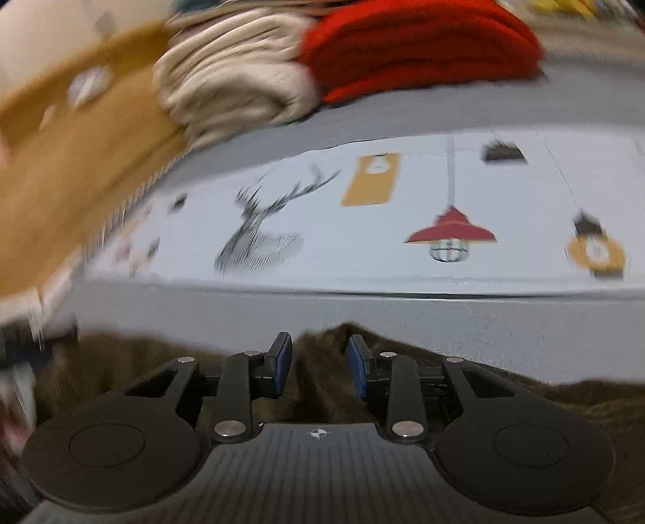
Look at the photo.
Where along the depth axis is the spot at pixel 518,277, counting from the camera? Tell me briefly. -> From the viewpoint of this photo, the spot at pixel 518,277 is 19.1 cm away.
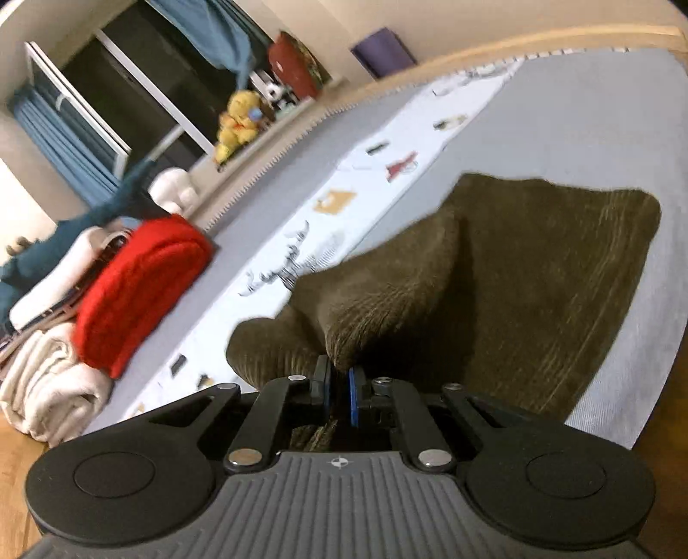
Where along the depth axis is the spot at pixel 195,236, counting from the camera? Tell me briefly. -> From the viewpoint of this photo, the spot at pixel 195,236 is 90.8 cm away.
